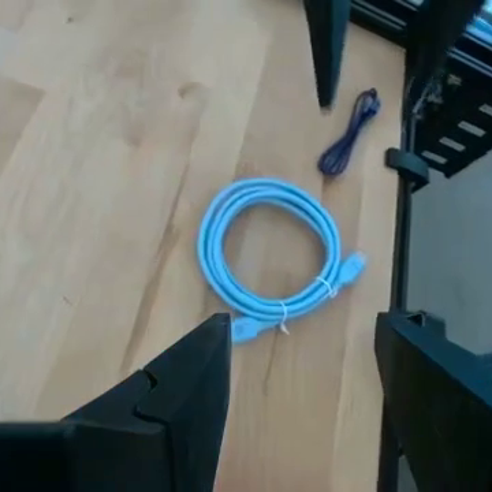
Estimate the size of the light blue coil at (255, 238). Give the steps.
True size ≈ 13.5 cm
Edge pixels: (221, 190), (308, 312)
Size in the image = √((308 - 221)² + (312 - 190)²) = 150 px
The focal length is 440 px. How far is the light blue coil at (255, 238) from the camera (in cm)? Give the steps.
Distance from the camera = focal length · true size / size in the image = 440 · 13.5 / 150 = 39.6 cm
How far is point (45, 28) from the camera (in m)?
0.431
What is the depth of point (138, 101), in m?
0.437
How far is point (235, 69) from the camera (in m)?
0.498
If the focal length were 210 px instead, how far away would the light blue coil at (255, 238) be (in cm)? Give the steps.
Distance from the camera = focal length · true size / size in the image = 210 · 13.5 / 150 = 18.9 cm
